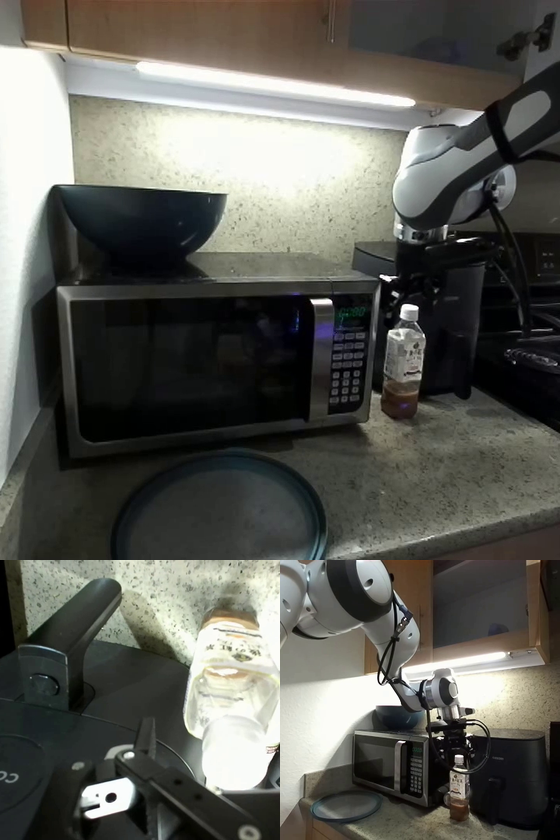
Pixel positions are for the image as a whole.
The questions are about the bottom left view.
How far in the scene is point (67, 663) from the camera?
197mm

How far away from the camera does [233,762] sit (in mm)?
146

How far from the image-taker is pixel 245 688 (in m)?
0.159

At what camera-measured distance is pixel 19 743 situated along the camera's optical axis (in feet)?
0.613

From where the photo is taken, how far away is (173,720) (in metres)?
0.232

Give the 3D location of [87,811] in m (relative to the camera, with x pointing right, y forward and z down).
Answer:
(-0.019, 0.112, 0.042)

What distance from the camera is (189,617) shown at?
1.021ft

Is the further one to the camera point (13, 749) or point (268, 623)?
point (268, 623)

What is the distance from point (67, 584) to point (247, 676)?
25.0cm

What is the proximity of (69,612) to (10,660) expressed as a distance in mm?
92

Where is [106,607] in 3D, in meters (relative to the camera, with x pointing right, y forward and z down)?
(-0.028, 0.249, -0.078)

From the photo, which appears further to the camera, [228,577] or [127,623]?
[127,623]

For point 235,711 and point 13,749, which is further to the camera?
point 13,749

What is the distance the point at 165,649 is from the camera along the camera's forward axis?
338 mm

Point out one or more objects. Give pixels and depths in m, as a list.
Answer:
- black appliance (57, 735): 0.195 m

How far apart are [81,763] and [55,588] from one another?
0.922 ft

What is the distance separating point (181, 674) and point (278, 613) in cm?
12.2

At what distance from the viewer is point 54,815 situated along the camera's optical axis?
87 millimetres
